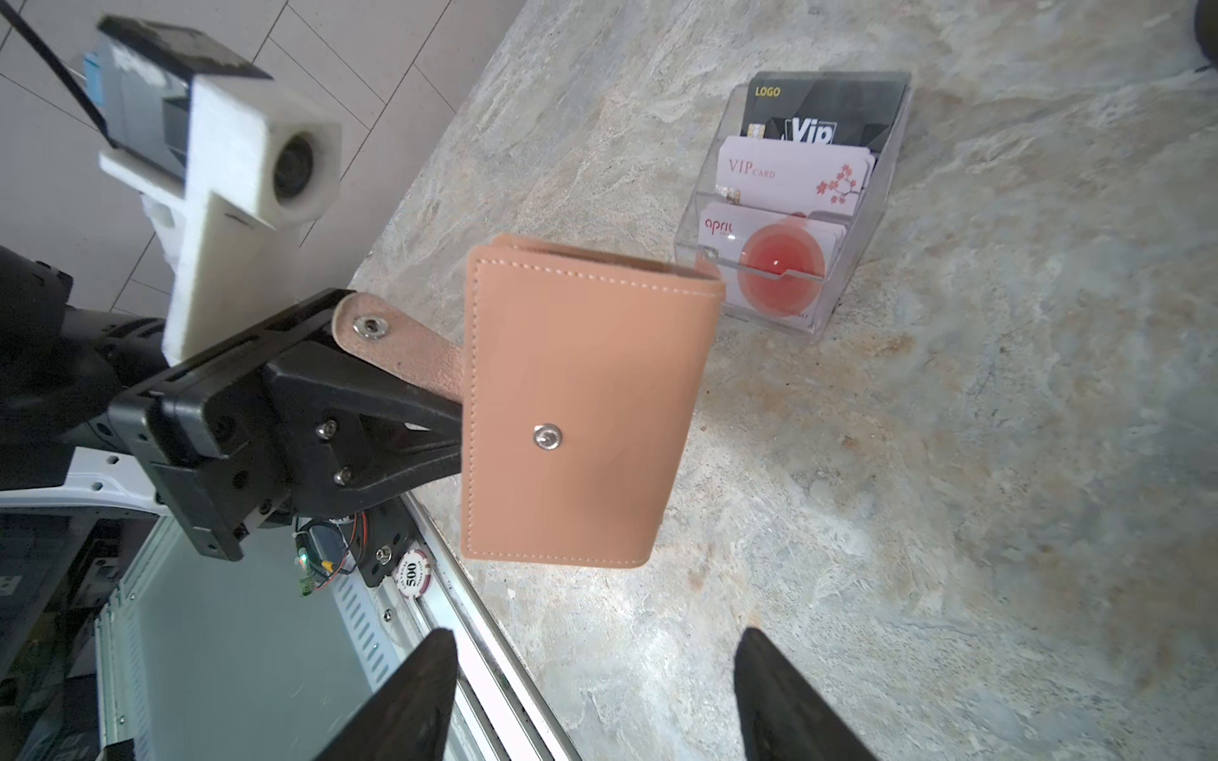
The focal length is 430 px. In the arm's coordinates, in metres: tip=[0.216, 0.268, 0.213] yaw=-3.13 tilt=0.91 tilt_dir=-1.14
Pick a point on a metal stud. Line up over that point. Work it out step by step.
Metal stud: at (545, 437)
Where the gripper would land: (745, 599)
Gap right in the picture ~ -0.025 m
Gap up in the picture ~ 0.052 m
Picture right, in the arm's axes = (cos(yaw), sin(yaw)) = (cos(-3.13), sin(-3.13)) = (-1.000, -0.012)
Picture up, in the arm's axes = (-sin(yaw), cos(yaw)) = (0.012, -1.000)
Move = gap right * picture right + gap up * picture up = -0.025 * (-1.000, -0.012) + 0.052 * (0.012, -1.000) = (0.026, -0.052) m
New position = tip + move = (0.216, 0.268) + (0.026, -0.052) = (0.242, 0.216) m
Length of the move = sqrt(0.026**2 + (-0.052)**2) = 0.058 m
Lined up before the move (within 0.02 m)? 0.058 >= 0.02, so no
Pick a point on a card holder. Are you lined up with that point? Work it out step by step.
Card holder: at (580, 408)
Where the gripper would land: (745, 599)
Gap right in the picture ~ -0.013 m
Gap up in the picture ~ 0.059 m
Picture right, in the arm's axes = (cos(yaw), sin(yaw)) = (cos(-3.13), sin(-3.13)) = (-1.000, -0.012)
Picture up, in the arm's axes = (-sin(yaw), cos(yaw)) = (0.012, -1.000)
Move = gap right * picture right + gap up * picture up = -0.013 * (-1.000, -0.012) + 0.059 * (0.012, -1.000) = (0.014, -0.059) m
New position = tip + move = (0.216, 0.268) + (0.014, -0.059) = (0.230, 0.209) m
Length of the move = sqrt(0.014**2 + (-0.059)**2) = 0.061 m
Lined up (within 0.02 m)? 0.061 >= 0.02, so no
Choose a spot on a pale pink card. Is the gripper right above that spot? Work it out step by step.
Pale pink card: at (792, 175)
Where the gripper would land: (745, 599)
Gap right in the picture ~ 0.064 m
Gap up in the picture ~ 0.227 m
Picture right, in the arm's axes = (cos(yaw), sin(yaw)) = (cos(-3.13), sin(-3.13)) = (-1.000, -0.012)
Picture up, in the arm's axes = (-sin(yaw), cos(yaw)) = (0.012, -1.000)
Move = gap right * picture right + gap up * picture up = 0.064 * (-1.000, -0.012) + 0.227 * (0.012, -1.000) = (-0.061, -0.228) m
New position = tip + move = (0.216, 0.268) + (-0.061, -0.228) = (0.155, 0.040) m
Length of the move = sqrt((-0.061)**2 + (-0.228)**2) = 0.236 m
Lined up (within 0.02 m)? 0.236 >= 0.02, so no
